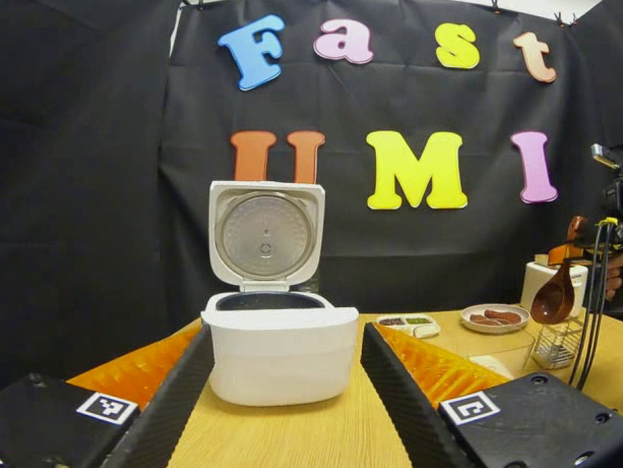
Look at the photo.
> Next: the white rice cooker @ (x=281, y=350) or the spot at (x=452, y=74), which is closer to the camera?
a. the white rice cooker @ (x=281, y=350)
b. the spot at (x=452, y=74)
a. the white rice cooker @ (x=281, y=350)
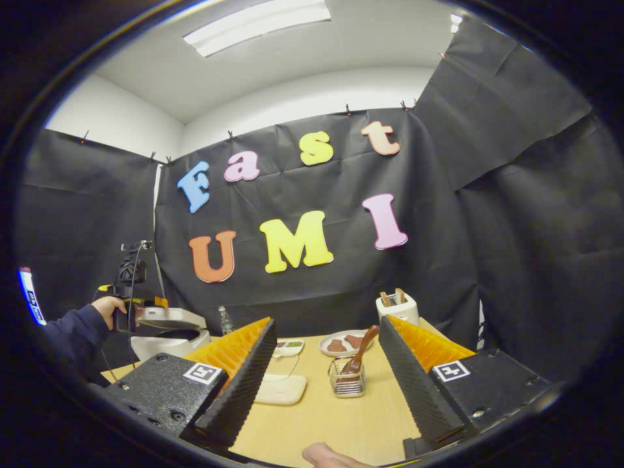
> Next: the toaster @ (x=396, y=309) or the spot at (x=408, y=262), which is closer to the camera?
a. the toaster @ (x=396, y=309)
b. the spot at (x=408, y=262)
a. the toaster @ (x=396, y=309)
